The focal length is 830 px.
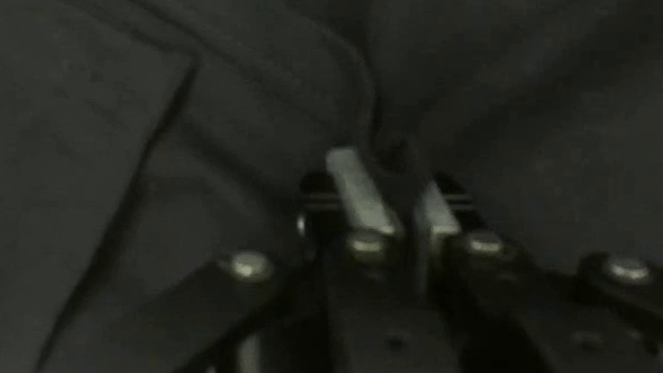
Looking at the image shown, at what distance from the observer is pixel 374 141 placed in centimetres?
19.5

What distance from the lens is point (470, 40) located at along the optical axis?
0.627ft

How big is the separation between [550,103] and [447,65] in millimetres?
24

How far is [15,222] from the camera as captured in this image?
0.206m

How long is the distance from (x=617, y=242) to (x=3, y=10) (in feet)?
0.513

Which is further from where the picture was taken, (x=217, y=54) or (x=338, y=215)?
(x=217, y=54)

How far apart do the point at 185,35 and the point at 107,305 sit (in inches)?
2.79

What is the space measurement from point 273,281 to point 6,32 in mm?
123

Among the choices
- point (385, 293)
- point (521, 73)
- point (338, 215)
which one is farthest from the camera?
point (521, 73)

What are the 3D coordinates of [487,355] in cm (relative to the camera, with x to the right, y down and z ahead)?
(2.1, 2.3, 12.0)

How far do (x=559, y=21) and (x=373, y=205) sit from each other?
69 mm

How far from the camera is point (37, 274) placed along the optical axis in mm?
206

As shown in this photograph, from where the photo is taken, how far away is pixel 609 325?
11.1 cm

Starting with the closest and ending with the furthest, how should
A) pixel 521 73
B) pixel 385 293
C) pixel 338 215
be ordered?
pixel 385 293, pixel 338 215, pixel 521 73

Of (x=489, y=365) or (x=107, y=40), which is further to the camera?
(x=107, y=40)

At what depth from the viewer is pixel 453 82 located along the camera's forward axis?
193 mm

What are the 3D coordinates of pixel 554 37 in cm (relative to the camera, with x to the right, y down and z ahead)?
(4.8, -3.3, 18.5)

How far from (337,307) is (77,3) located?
0.124m

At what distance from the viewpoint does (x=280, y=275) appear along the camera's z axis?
121 millimetres

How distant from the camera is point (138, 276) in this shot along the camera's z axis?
20.5 centimetres

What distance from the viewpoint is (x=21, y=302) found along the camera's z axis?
20.8 cm

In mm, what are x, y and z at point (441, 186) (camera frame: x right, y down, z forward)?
(20, 0, 158)

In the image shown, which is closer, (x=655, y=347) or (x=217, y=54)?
(x=655, y=347)
